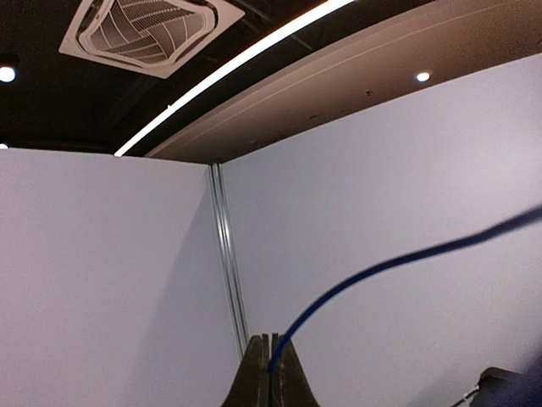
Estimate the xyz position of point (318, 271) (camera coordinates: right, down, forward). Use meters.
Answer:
(0.121, 0.173, 0.674)

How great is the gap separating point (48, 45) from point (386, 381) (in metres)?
3.276

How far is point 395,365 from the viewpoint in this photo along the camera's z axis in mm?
539

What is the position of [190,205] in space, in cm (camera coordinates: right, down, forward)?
(-22.1, 1.6, 79.4)

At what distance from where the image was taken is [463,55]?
2063mm

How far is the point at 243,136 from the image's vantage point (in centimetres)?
355.5

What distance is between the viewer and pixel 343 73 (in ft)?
7.854

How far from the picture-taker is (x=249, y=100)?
8.834 ft

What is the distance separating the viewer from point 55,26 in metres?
1.732

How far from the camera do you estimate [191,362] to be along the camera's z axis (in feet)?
2.213

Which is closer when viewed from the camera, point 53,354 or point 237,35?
point 53,354

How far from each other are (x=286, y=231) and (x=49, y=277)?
573mm

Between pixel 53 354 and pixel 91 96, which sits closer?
pixel 53 354

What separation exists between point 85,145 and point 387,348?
4.163 meters

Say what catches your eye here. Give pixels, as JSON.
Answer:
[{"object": "blue cable", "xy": [398, 259]}]

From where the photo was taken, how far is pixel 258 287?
2.601 ft

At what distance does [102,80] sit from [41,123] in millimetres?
1196

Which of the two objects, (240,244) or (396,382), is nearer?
(396,382)
